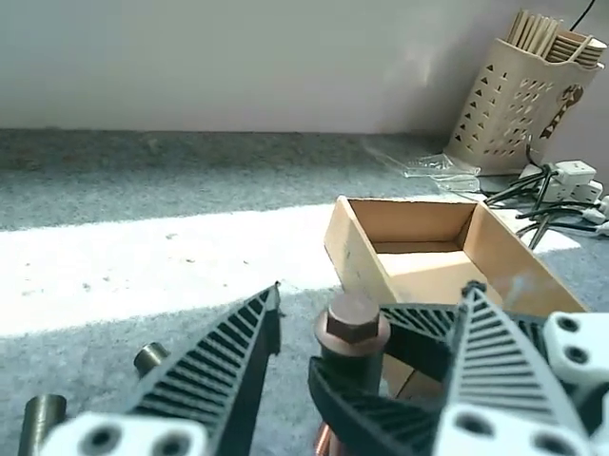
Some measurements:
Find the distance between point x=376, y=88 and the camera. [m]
about 0.563 m
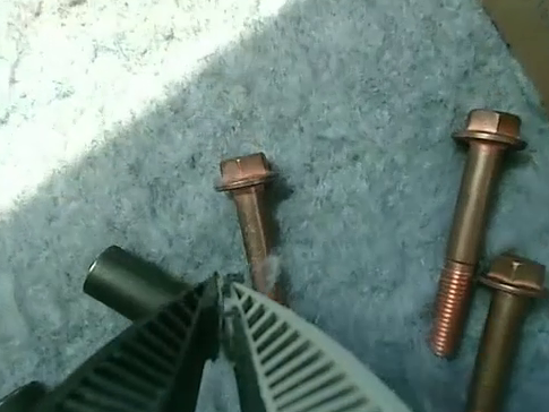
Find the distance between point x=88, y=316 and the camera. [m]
about 0.171 m
